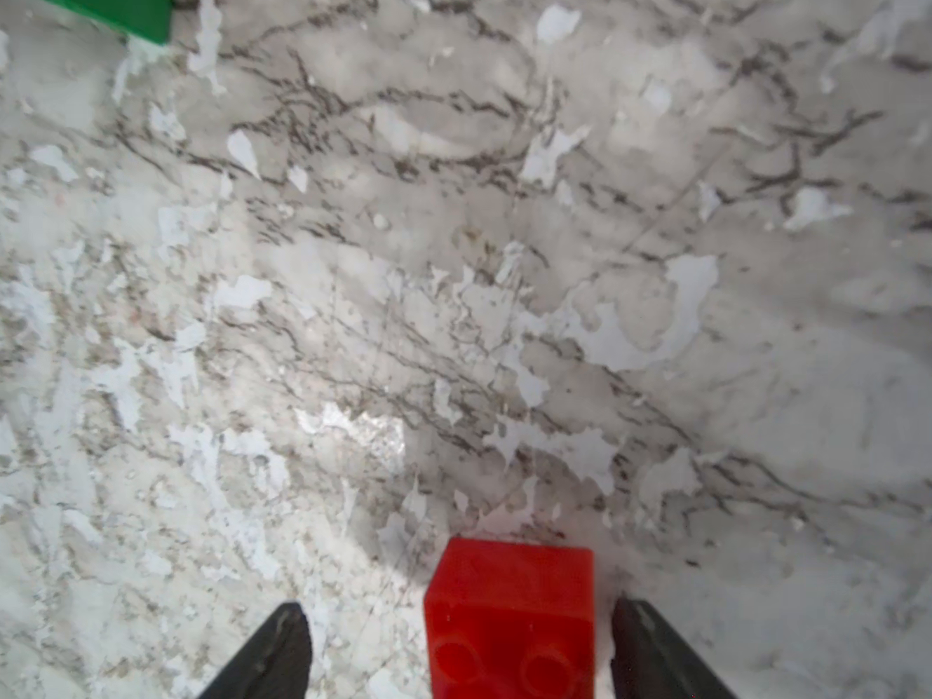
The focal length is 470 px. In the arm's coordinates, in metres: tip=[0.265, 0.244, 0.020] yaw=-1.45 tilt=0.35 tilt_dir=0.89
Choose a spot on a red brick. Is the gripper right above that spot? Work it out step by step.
Red brick: at (510, 640)
Spot straight below the gripper: (453, 634)
Gap right in the picture ~ 0.012 m
Gap up in the picture ~ 0.008 m
Picture right, in the arm's axes = (cos(yaw), sin(yaw)) = (cos(-1.45), sin(-1.45)) = (0.121, -0.993)
Picture up, in the arm's axes = (-sin(yaw), cos(yaw)) = (0.993, 0.121)
Move = gap right * picture right + gap up * picture up = 0.012 * (0.121, -0.993) + 0.008 * (0.993, 0.121) = (0.009, -0.011) m
Target = tip + move = (0.265, 0.244) + (0.009, -0.011) = (0.274, 0.233) m
Distance to move = sqrt(0.009**2 + (-0.011)**2) = 0.014 m
Lined up (within 0.02 m)? 0.014 < 0.02, so yes
